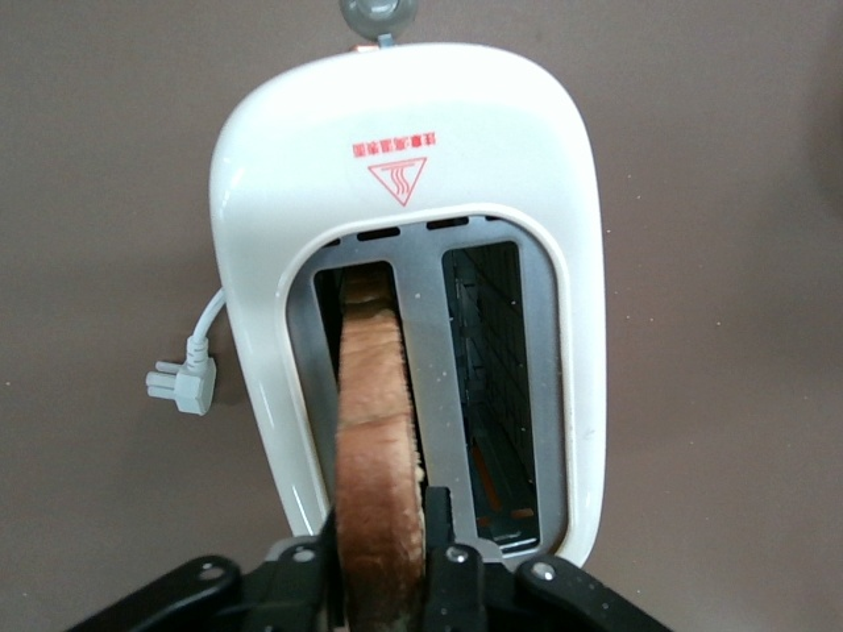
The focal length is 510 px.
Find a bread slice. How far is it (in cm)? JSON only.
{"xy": [378, 473], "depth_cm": 11.7}
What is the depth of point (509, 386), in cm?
19.3
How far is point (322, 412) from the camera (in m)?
0.179
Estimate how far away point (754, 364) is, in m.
0.383
